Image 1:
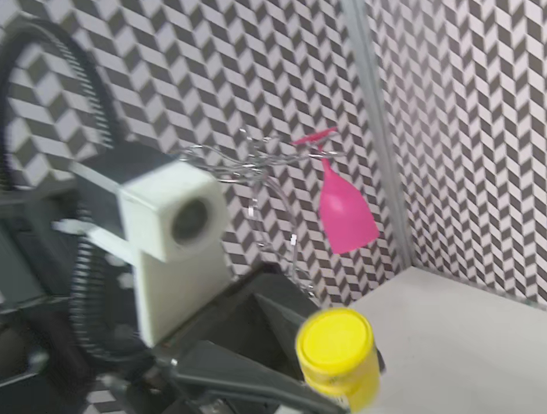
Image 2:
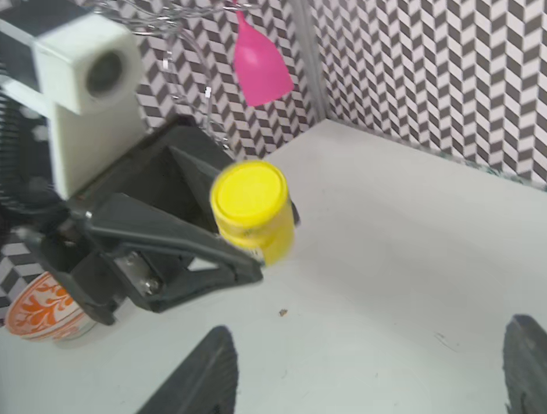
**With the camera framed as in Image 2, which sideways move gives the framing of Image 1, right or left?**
Left

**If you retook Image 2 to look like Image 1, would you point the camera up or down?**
Up

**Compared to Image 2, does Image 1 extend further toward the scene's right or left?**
Left

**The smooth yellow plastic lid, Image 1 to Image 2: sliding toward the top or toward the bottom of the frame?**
Toward the top

